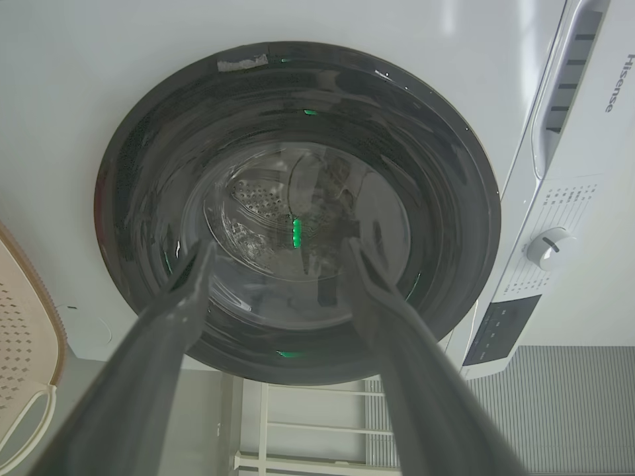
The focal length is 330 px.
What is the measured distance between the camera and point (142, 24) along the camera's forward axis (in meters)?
0.296

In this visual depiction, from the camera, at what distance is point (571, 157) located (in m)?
0.408

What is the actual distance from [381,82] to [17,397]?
1.982 ft

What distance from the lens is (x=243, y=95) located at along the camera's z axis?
303 mm

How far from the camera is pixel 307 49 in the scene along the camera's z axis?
0.289 m

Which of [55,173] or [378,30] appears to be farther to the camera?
[55,173]

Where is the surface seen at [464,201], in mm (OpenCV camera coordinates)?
(164, -42, 380)

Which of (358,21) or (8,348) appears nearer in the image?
(358,21)

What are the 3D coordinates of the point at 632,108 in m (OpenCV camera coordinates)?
(0.356, -0.146, 0.376)

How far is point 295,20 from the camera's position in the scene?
0.295m

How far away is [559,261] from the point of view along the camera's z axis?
18.70 inches

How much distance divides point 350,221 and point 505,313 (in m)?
0.305

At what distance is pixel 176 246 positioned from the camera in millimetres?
427

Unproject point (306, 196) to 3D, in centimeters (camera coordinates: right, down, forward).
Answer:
(-1.5, -5.7, 44.9)

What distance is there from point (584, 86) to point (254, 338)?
0.523m

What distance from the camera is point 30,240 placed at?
44.6 cm

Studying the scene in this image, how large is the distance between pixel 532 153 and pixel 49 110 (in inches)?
22.55

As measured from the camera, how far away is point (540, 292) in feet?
1.763

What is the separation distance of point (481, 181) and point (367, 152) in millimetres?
131

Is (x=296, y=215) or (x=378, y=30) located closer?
(x=378, y=30)

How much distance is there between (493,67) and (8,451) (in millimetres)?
710
